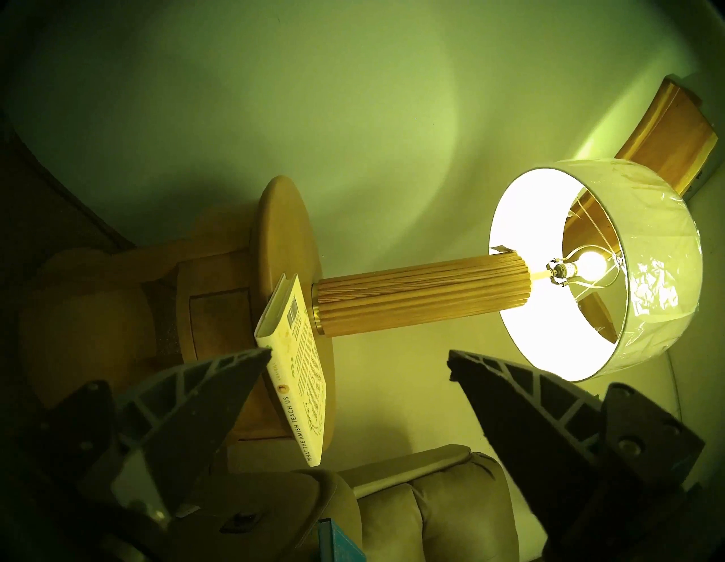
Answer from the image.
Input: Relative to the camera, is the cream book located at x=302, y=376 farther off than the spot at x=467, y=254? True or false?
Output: False
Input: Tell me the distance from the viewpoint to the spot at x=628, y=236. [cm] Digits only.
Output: 34.0
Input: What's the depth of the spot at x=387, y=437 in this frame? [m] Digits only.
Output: 1.143
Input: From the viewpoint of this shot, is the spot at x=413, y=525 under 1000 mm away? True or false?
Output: True
